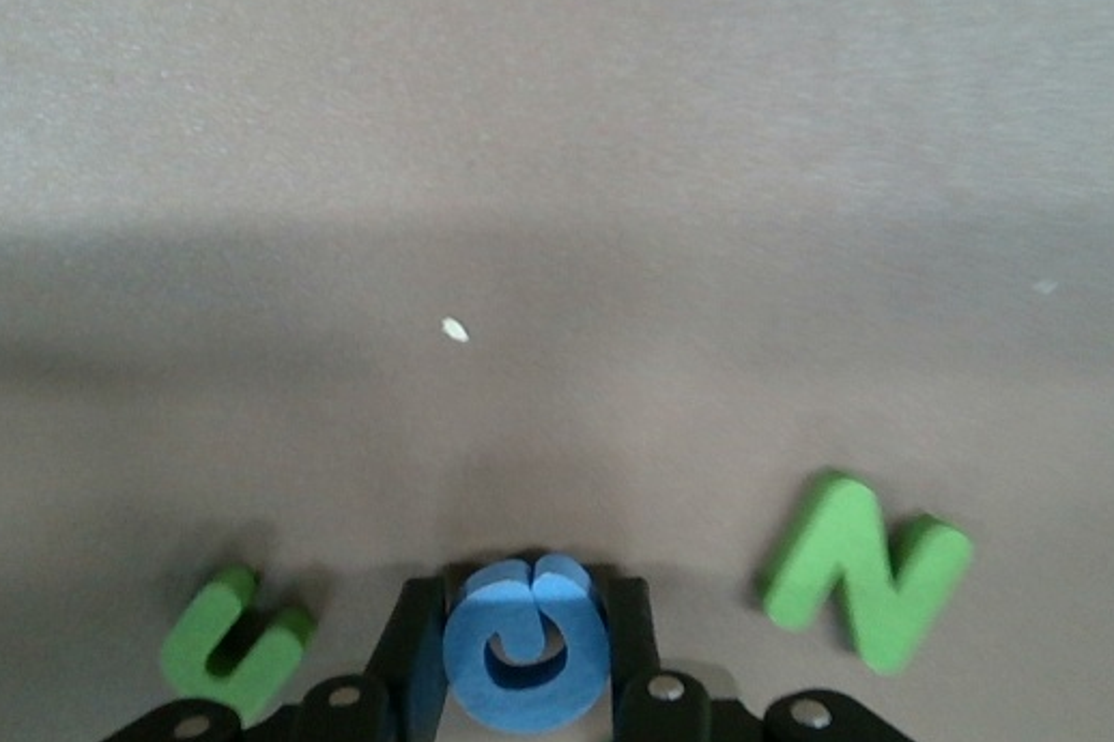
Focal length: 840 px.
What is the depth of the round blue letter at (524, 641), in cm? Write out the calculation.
Physical size ≈ 3.1 cm
Edges: (514, 557), (536, 735)
Apparent size = √((536 - 514)² + (735 - 557)²) = 179 px
Depth = focal length × physical size / apparent size = 840 × 3.1 / 179 = 14.5 cm
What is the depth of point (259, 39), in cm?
14.8
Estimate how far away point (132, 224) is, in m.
0.153
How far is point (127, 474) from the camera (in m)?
0.161
